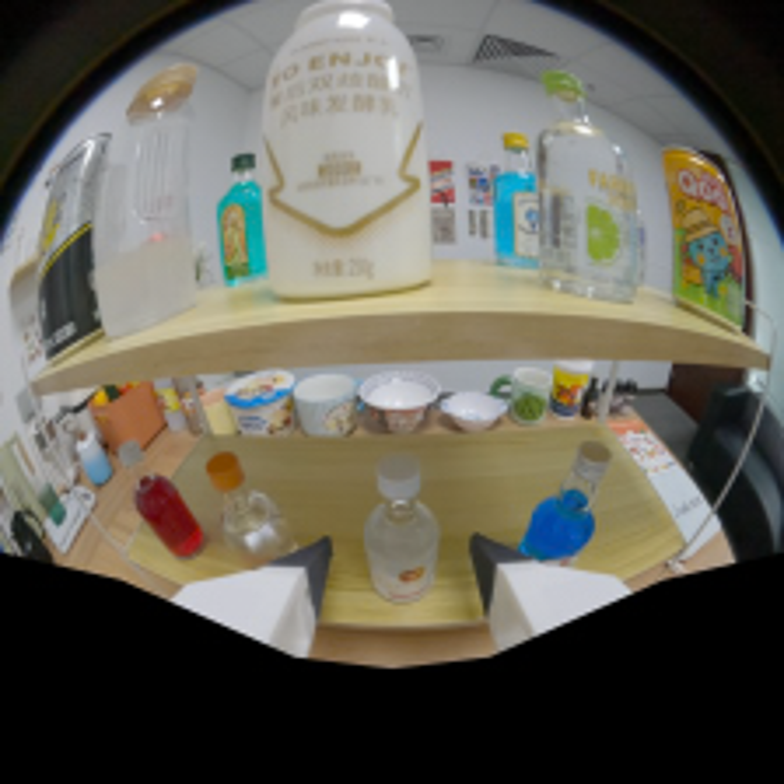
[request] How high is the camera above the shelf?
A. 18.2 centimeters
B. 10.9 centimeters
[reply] A
